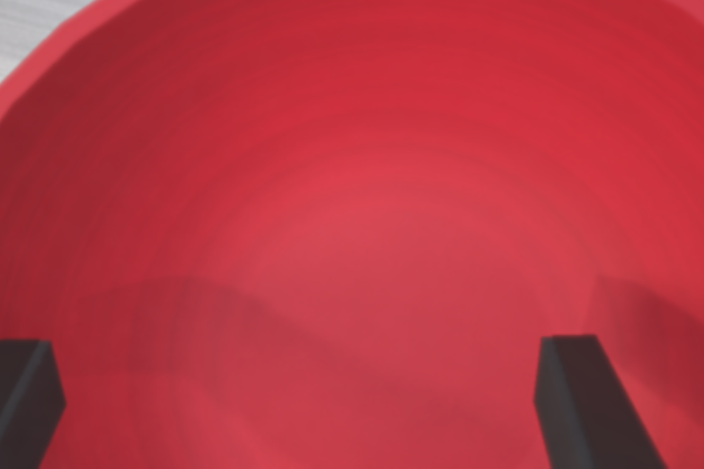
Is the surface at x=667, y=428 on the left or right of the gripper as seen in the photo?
To grasp the surface at x=667, y=428, the jaws have to slide right.
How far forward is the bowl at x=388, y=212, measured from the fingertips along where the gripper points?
Along the gripper's pointing direction, the bowl at x=388, y=212 lies ahead of the fingertips by 29 millimeters.
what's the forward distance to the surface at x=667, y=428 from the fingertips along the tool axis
The forward offset of the surface at x=667, y=428 from the gripper's fingertips along the tool axis is 6 millimeters.
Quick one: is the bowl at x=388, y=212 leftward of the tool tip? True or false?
false
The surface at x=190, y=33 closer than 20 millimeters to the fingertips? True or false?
false
